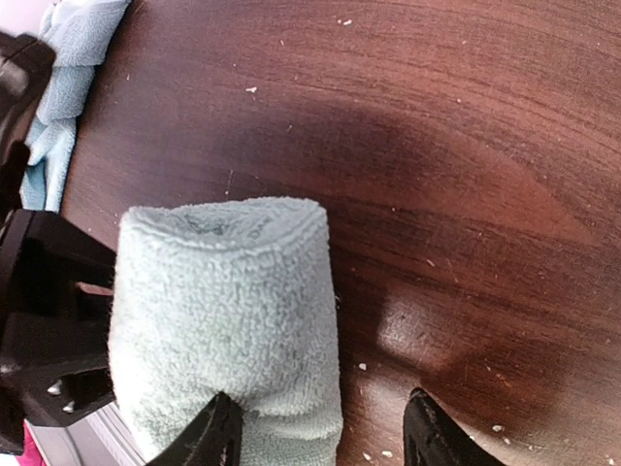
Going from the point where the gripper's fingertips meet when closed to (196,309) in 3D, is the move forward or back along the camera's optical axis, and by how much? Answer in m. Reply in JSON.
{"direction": "back", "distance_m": 0.017}

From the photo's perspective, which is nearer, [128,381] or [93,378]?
[128,381]

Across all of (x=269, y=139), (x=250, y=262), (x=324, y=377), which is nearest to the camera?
(x=250, y=262)

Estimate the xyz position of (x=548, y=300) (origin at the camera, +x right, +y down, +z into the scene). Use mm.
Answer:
(68, 20, 78)

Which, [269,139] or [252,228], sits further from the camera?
[269,139]

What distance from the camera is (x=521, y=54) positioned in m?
0.075

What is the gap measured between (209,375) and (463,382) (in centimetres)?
7.9

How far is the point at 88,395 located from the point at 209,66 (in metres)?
0.159

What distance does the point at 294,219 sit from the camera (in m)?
0.087

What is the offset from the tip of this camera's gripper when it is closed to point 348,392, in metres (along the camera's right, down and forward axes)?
(0.011, 0.008, 0.024)

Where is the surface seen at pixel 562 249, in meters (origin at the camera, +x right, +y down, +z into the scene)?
(0.070, 0.005, 0.076)

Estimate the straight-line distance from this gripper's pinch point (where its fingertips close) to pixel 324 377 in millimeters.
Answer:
10

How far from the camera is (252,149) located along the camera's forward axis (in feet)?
0.422

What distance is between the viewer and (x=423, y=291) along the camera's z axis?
0.099 meters

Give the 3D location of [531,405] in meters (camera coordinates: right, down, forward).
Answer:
(0.071, 0.057, 0.081)

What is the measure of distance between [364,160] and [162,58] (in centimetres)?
14.1

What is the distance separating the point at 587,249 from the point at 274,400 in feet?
0.329

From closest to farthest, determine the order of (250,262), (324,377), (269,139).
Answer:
1. (250,262)
2. (324,377)
3. (269,139)

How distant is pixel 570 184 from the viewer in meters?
0.073

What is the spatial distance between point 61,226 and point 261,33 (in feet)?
0.379

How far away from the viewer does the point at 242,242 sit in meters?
0.076

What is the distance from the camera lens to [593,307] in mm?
71

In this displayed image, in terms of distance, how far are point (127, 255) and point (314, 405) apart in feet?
0.231

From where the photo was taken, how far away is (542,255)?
79 mm

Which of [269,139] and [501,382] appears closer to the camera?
[501,382]

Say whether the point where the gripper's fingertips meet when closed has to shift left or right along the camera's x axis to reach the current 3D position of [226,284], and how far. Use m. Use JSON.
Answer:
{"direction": "left", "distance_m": 0.022}

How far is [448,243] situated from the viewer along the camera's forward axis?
0.094 meters
